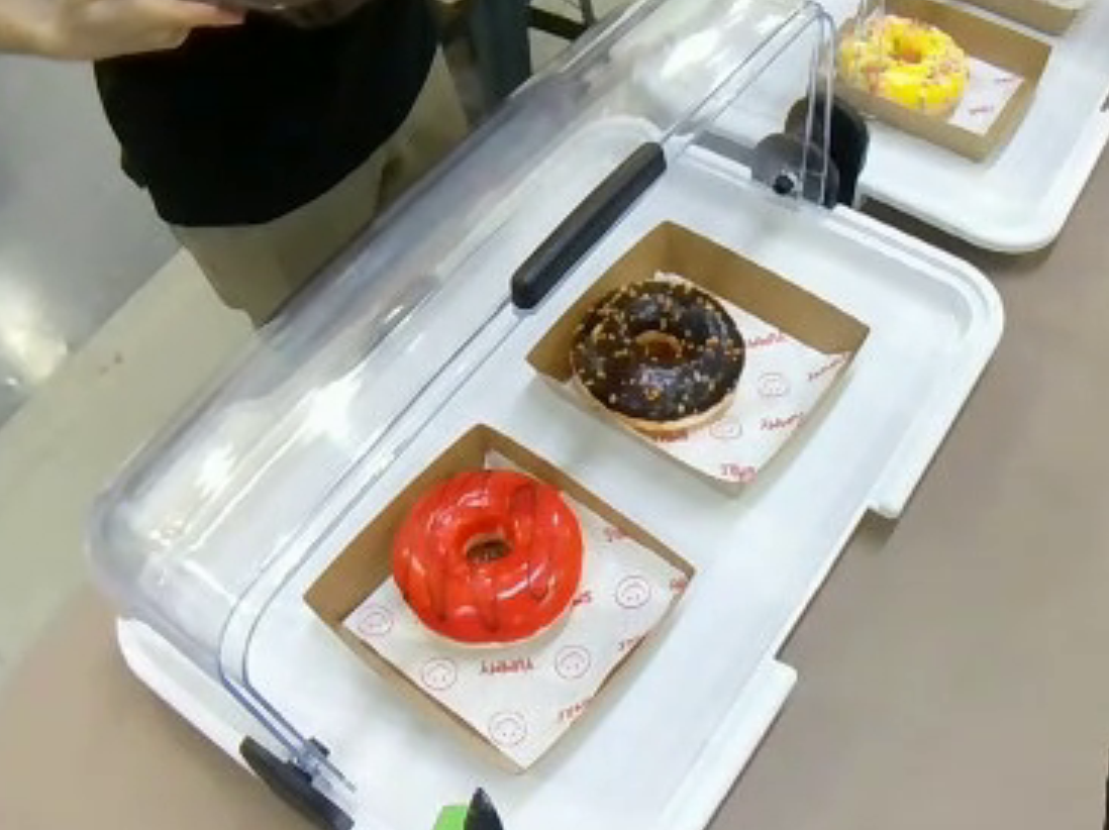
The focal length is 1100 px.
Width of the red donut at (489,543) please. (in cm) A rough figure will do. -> 9 centimetres.
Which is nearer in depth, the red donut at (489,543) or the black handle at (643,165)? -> The black handle.
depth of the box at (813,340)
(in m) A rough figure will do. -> 0.62 metres.
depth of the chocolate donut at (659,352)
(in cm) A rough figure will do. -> 58 centimetres.
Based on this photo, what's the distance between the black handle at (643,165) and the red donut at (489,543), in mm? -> 199 millimetres.
